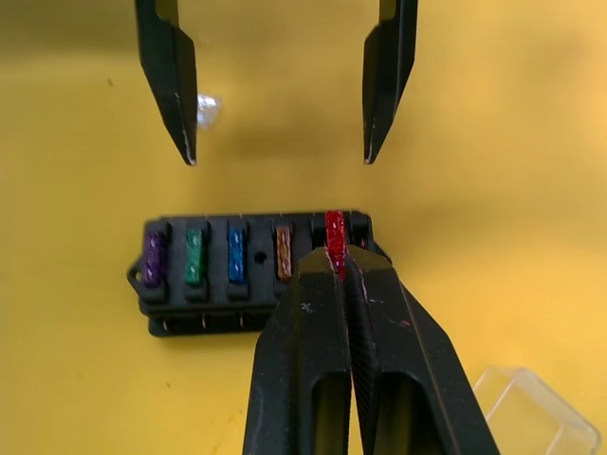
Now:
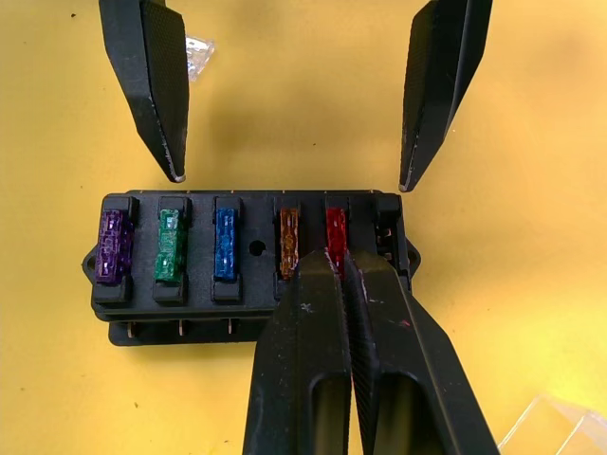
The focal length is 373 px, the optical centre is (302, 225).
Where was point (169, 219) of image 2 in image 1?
[194, 237]
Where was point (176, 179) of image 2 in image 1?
moved
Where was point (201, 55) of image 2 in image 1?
[211, 110]
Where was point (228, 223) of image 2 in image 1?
[237, 239]
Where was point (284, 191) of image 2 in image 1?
[280, 214]
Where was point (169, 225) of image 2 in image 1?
[194, 242]
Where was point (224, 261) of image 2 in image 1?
[235, 268]
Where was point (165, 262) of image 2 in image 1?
[192, 269]
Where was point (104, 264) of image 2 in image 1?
[148, 272]
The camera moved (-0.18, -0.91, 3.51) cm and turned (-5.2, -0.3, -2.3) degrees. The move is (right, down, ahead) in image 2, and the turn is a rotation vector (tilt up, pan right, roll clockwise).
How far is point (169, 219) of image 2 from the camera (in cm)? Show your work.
Same point in image 1: (194, 237)
Lens distortion: small
Corrected for the turn = (194, 237) rotated by (5.2, 0.3, 2.3) degrees = (196, 199)
Shift in x = 196 - 169 = 27 px
Pixels from centre = 196 - 302 = -106 px
Depth = (focal length · move right - pixels from centre · move ahead) / shift = (373 · (-0.18) - (-106) · 3.51) / 27 = (-67.14 - (-372.06)) / 27 = 304.92 / 27 = 11.3 cm
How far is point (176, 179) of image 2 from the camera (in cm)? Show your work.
Same point in image 1: it moved, so can't triangulate
Depth by eye ≈ 11.5 cm
